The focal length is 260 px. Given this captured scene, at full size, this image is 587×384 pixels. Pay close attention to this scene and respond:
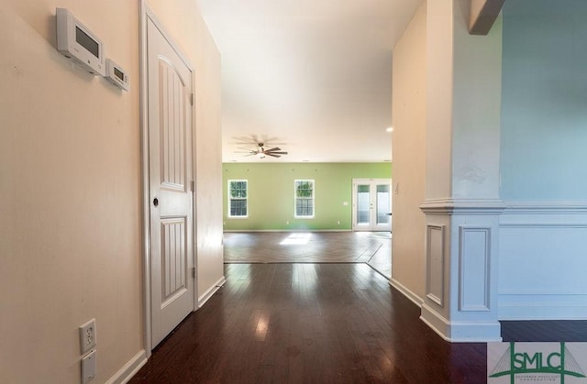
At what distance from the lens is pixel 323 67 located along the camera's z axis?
10.9ft

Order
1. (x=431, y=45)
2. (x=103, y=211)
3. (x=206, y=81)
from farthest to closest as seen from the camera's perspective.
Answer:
(x=206, y=81) > (x=431, y=45) > (x=103, y=211)

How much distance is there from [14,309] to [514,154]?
3.02 meters

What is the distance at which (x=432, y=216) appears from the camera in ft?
6.43

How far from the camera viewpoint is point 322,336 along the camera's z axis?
1.81 m

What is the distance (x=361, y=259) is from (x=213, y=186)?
297cm

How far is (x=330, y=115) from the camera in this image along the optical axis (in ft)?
16.7

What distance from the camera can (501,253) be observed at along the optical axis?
83.1 inches

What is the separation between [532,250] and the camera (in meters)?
2.11

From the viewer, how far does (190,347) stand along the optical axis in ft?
5.51

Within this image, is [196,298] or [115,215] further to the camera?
[196,298]

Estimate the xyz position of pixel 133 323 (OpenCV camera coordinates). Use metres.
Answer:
(-0.88, 0.72, 1.45)

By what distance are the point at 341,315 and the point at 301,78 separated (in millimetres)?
2945

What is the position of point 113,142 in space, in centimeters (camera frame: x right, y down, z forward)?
(-89, -24, 130)

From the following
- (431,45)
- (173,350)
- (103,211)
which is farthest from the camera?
(431,45)

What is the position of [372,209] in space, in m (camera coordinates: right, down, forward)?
(3.01, 0.66, 10.03)

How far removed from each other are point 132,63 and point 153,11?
1.60 ft

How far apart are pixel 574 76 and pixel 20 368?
12.1ft

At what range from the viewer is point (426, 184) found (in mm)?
2098

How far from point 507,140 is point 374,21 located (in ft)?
5.22

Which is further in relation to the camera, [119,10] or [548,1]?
[548,1]

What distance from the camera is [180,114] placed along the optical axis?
6.72 feet

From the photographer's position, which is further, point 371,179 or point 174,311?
point 371,179
